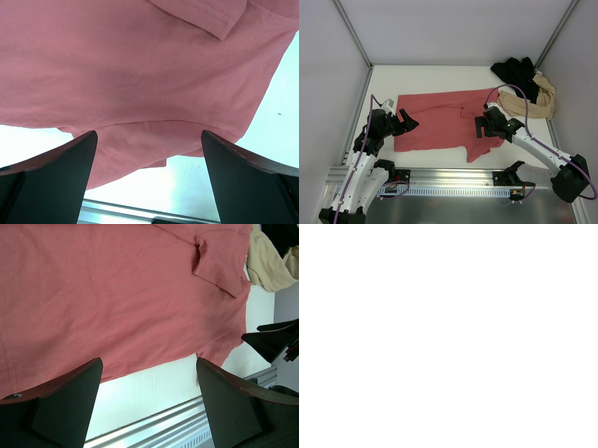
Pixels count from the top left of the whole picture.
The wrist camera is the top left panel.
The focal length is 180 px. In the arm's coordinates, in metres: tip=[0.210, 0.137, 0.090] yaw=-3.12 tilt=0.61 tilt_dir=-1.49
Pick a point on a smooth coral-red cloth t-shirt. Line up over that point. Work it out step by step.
Smooth coral-red cloth t-shirt: pixel (140, 70)
Spot straight below the gripper: (151, 113)
Error right in the picture ≈ -0.014 m
Error up in the picture ≈ 0.049 m
Picture right, in the arm's axes = (cos(yaw), sin(yaw)) = (cos(-3.12), sin(-3.12)) = (-1.000, -0.022)
Picture up, in the arm's axes = (-sin(yaw), cos(yaw)) = (0.022, -1.000)
Move = error right * picture right + error up * picture up = -0.014 * (-1.000, -0.022) + 0.049 * (0.022, -1.000) = (0.015, -0.049) m
New position = tip + move = (0.210, 0.137) + (0.015, -0.049) = (0.225, 0.088) m
Distance to move = sqrt(0.015^2 + (-0.049)^2) = 0.051 m
Lined up already (within 0.02 m)? 0.051 >= 0.02, so no
